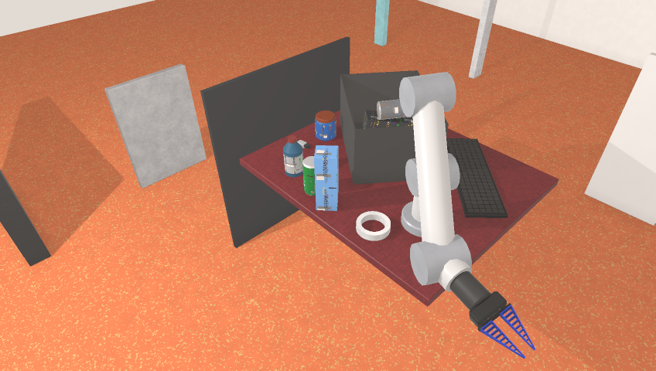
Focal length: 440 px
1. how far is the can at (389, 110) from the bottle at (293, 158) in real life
0.38 meters.
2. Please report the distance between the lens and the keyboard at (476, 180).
1.50 meters.
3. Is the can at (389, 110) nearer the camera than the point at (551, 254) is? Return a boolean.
True
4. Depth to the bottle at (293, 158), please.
1.50 meters.
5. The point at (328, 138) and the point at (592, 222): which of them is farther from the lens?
The point at (592, 222).
